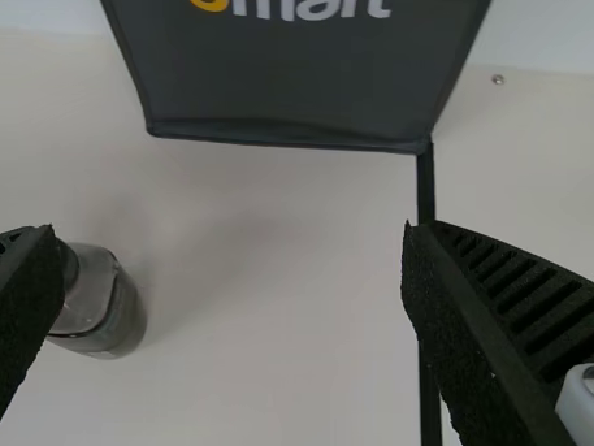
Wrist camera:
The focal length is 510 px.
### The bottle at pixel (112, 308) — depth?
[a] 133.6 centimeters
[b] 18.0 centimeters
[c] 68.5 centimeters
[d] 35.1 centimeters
d

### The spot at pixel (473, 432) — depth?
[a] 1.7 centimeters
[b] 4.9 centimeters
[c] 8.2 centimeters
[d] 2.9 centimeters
c

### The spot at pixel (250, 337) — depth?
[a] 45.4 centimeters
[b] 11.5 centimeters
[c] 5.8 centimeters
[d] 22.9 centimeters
a

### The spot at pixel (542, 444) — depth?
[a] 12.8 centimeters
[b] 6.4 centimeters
b

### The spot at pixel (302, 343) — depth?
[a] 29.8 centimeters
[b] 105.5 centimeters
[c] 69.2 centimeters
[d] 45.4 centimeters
d

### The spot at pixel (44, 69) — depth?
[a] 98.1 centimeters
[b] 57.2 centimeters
b

